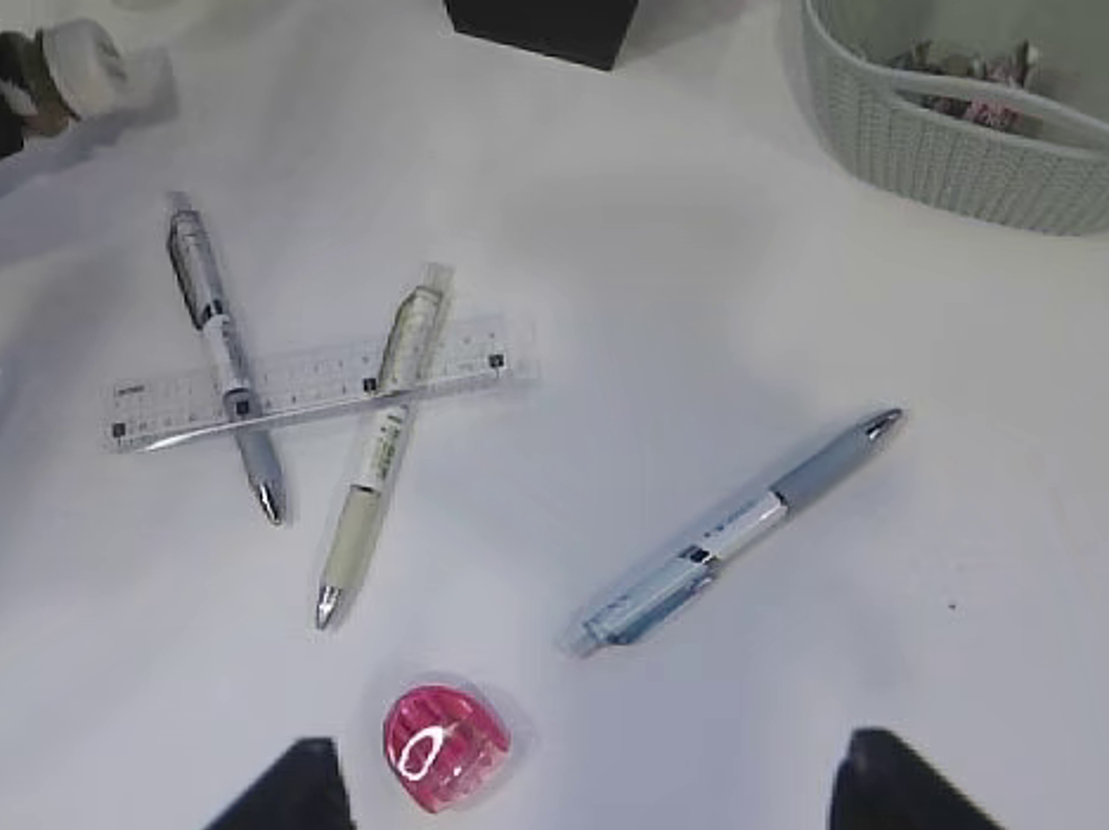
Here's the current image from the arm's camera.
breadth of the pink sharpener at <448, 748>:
4.0 centimeters
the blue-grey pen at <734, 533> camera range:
41.4 centimeters
